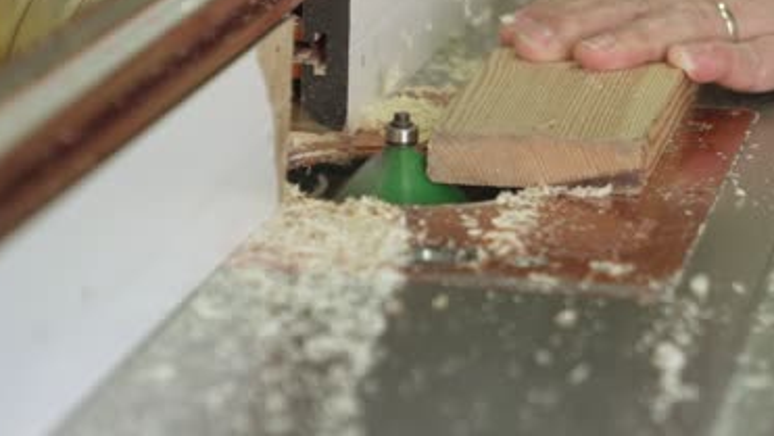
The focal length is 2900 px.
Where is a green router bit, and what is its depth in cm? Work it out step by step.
Location: (399, 172)
Edge pixels: (368, 161), (464, 195)
Size in the image = √((464 − 368)² + (195 − 161)²) = 102 px
Real size ≈ 4.2 cm
Depth = focal length × real size ÷ size in the image = 2900 × 4.2 ÷ 102 = 119.4 cm
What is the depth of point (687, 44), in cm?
127.7
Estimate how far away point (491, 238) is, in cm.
112.5
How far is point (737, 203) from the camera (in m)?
1.170
